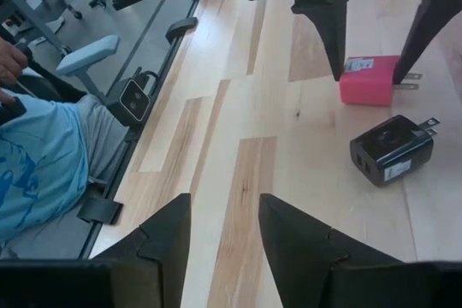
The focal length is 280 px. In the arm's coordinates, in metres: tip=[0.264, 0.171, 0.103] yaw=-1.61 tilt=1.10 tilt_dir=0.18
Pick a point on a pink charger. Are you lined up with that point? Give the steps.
Pink charger: pixel (366, 77)
Where the gripper would land, going straight down: (284, 283)
Gap right in the image ≈ 0.101 m
Gap up in the image ≈ 0.138 m
Image right, in the arm's axes = (cos(yaw), sin(yaw)) = (cos(-1.61), sin(-1.61)) = (-0.039, -0.999)
Image up, in the arm's axes = (-sin(yaw), cos(yaw)) = (0.999, -0.039)
Move = gap right · image right + gap up · image up = 0.101 · (-0.039, -0.999) + 0.138 · (0.999, -0.039) = (0.134, -0.106) m
New position = tip + move = (0.264, 0.171) + (0.134, -0.106) = (0.398, 0.065) m
Distance to move = √(0.134² + (-0.106)²) = 0.171 m
Lined up (within 0.02 m)? 0.171 ≥ 0.02, so no
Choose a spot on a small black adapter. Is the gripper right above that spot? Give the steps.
Small black adapter: pixel (391, 150)
Where the gripper would land, going straight down: (284, 283)
Gap right in the image ≈ 0.091 m
Gap up in the image ≈ 0.065 m
Image right, in the arm's axes = (cos(yaw), sin(yaw)) = (cos(-1.61), sin(-1.61)) = (-0.039, -0.999)
Image up, in the arm's axes = (-sin(yaw), cos(yaw)) = (0.999, -0.039)
Move = gap right · image right + gap up · image up = 0.091 · (-0.039, -0.999) + 0.065 · (0.999, -0.039) = (0.061, -0.093) m
New position = tip + move = (0.264, 0.171) + (0.061, -0.093) = (0.325, 0.078) m
Distance to move = √(0.061² + (-0.093)²) = 0.111 m
Lined up (within 0.02 m)? 0.111 ≥ 0.02, so no
